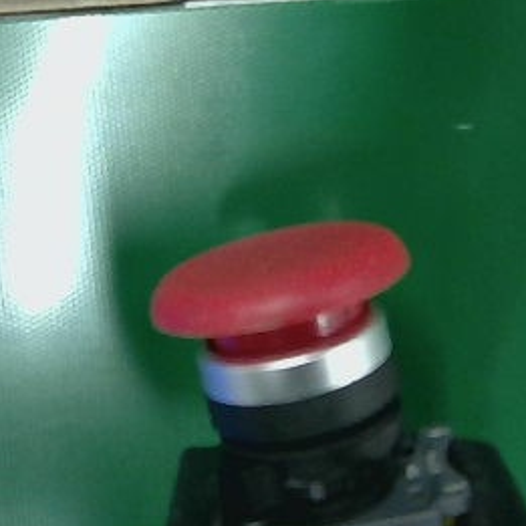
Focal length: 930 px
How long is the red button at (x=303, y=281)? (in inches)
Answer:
approx. 1.7 in
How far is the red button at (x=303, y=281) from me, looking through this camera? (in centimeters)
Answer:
approx. 14.3 cm
